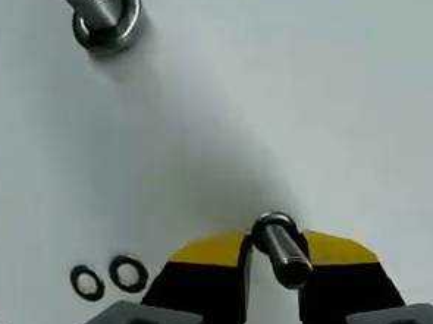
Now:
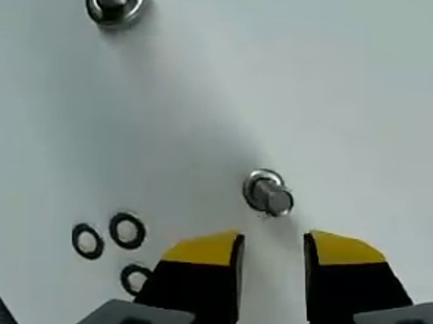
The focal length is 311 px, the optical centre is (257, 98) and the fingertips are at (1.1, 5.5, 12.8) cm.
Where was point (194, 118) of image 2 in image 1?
[195, 141]
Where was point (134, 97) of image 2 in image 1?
[130, 128]
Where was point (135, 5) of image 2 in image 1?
[128, 26]
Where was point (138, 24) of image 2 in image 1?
[132, 46]
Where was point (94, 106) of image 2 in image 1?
[87, 138]
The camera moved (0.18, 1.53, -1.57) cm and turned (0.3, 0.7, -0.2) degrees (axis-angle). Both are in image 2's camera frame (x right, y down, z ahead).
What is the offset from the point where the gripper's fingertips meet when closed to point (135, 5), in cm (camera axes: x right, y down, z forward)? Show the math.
Match in image 1: (128, 26)
Lens distortion: too large to triangulate
Depth ≈ 14.7 cm
Right of the camera ≈ -6.3 cm
Down from the camera ≈ -4.8 cm
From the fingertips = (right, down, depth) − fingertips = (-6.3, -4.8, 14.7) − (1.1, 5.5, 12.8) = (-7.4, -10.3, 1.9) cm
Between the fingers? no
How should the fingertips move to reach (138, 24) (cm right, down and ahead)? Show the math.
Match in image 1: (132, 46)
Lens distortion: too large to triangulate
Depth ≈ 16.0 cm
Right of the camera ≈ -6.6 cm
Down from the camera ≈ -4.1 cm
From the fingertips = (right, down, depth) − fingertips = (-6.6, -4.1, 16.0) − (1.1, 5.5, 12.8) = (-7.7, -9.6, 3.2) cm
Between the fingers? no
